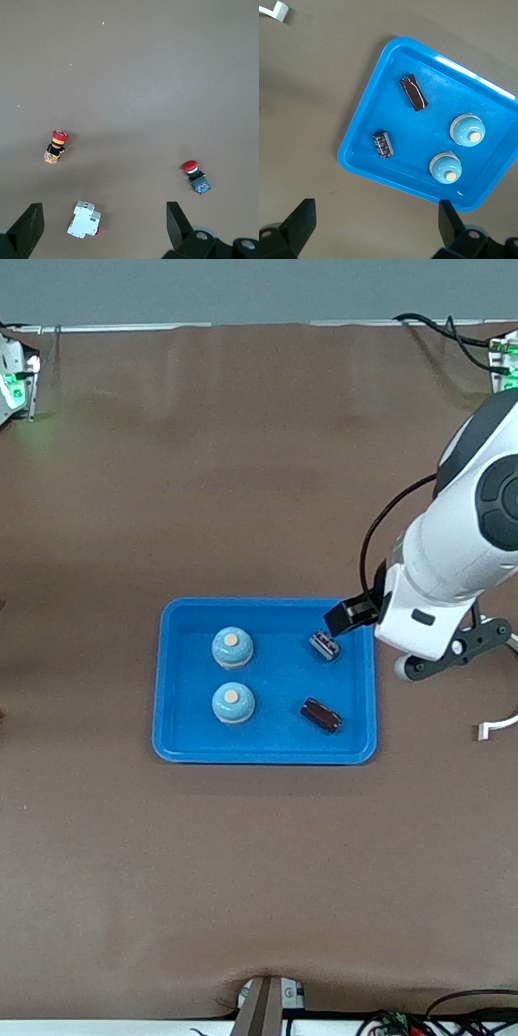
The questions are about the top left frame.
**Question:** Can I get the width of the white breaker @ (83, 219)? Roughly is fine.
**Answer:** Probably around 6 cm.

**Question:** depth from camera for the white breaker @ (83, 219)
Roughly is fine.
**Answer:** Approximately 51 cm.

